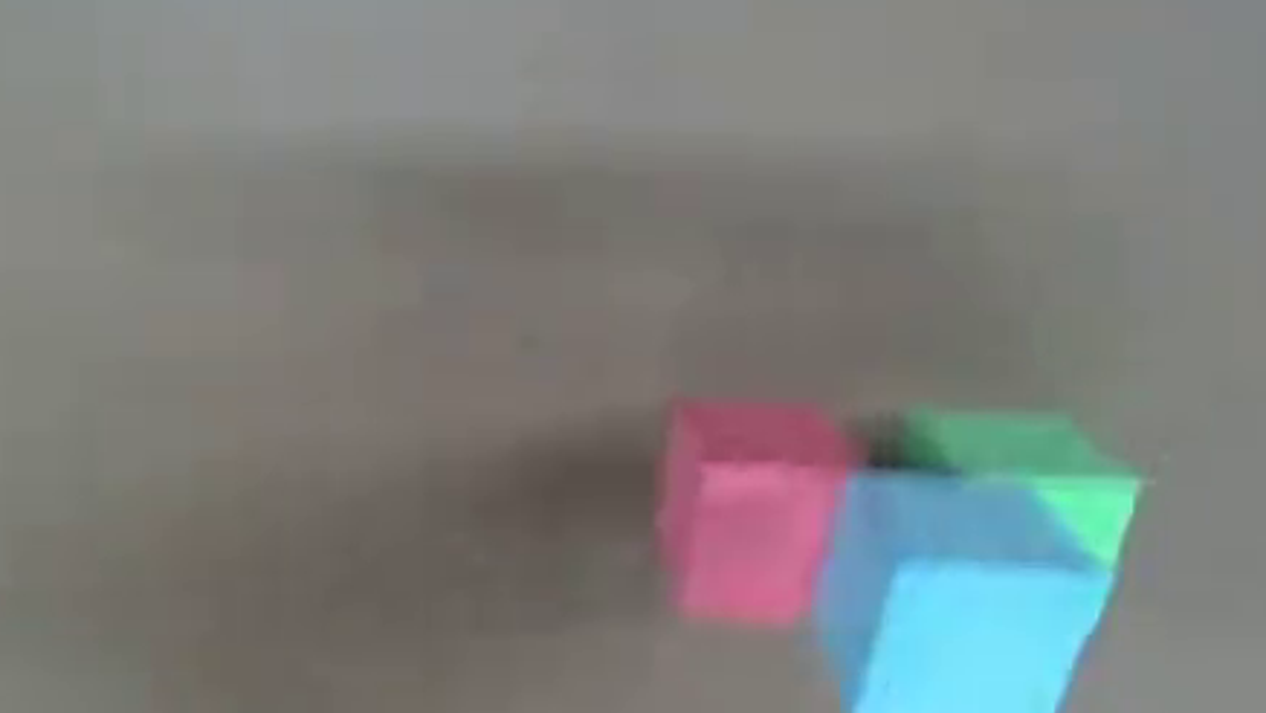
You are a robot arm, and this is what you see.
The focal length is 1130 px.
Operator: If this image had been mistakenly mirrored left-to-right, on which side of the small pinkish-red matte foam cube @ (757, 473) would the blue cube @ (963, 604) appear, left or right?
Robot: Left
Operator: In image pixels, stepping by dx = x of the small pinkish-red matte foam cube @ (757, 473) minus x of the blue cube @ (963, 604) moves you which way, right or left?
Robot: Left
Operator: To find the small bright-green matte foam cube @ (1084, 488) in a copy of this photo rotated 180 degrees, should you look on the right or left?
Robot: Left
